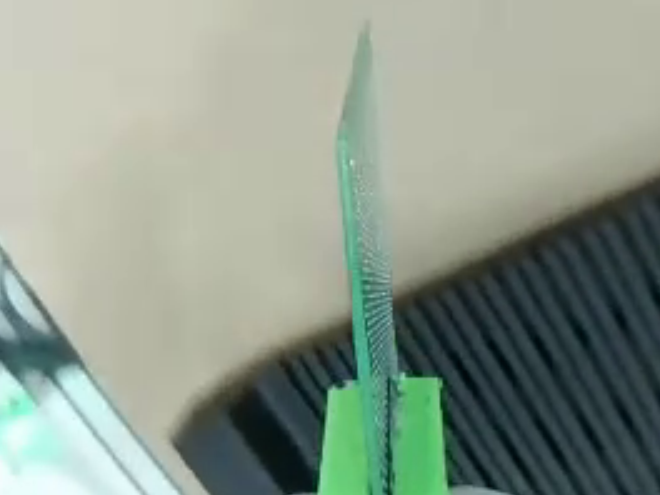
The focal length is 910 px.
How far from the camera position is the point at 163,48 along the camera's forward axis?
13.27 inches

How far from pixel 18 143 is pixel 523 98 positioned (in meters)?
0.211

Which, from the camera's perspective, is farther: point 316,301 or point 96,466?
point 96,466

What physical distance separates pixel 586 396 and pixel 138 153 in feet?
0.656

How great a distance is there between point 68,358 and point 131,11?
1.039ft

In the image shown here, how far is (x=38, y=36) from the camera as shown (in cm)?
34.8

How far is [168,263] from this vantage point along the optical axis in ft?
1.234

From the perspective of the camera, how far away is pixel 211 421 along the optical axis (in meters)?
0.352

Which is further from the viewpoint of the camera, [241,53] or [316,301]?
[316,301]

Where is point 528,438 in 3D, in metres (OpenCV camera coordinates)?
(0.077, 0.076, 0.345)

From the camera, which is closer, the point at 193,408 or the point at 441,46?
the point at 441,46

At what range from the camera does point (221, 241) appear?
0.365 metres

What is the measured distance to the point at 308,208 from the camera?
0.350 m

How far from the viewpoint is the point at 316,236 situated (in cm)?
35.4

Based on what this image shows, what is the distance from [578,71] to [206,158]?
0.146m

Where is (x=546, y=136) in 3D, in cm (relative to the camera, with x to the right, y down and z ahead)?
(7.7, -4.0, 31.5)

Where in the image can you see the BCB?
(363,228)

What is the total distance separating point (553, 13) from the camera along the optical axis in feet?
0.972
